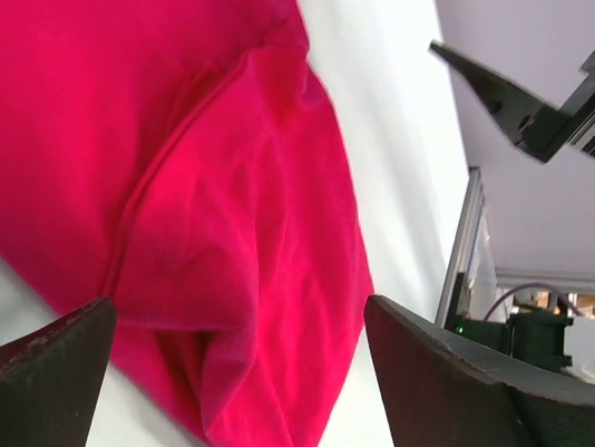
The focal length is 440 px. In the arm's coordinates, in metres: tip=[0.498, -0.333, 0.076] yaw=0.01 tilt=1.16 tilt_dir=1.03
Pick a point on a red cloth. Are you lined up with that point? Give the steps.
Red cloth: at (138, 141)
Going straight down, the gripper lands at: (179, 302)
Offset right in the image ≈ -0.006 m
Offset up in the image ≈ 0.064 m
Image right, in the arm's axes = (cos(yaw), sin(yaw)) = (cos(0.01), sin(0.01)) = (1.000, 0.010)
Image up, in the arm's axes = (-sin(yaw), cos(yaw)) = (-0.010, 1.000)
Move = offset right × image right + offset up × image up = -0.006 × (1.000, 0.010) + 0.064 × (-0.010, 1.000) = (-0.007, 0.064) m
Target = tip + move = (0.498, -0.333) + (-0.007, 0.064) = (0.491, -0.269) m
Distance to move = √((-0.007)² + 0.064²) = 0.064 m
Lined up (within 0.02 m)? 0.064 ≥ 0.02, so no
